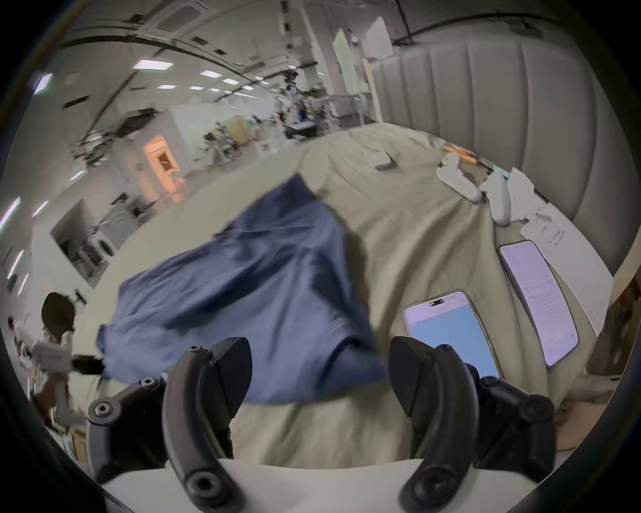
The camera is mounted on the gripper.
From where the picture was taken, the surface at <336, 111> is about 147.5 inches away.
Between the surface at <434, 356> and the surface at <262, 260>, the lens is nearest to the surface at <434, 356>.
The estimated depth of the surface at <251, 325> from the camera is 7.7 inches.
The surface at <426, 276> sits 7.3 inches from the camera.
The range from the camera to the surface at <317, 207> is 12.7 inches.
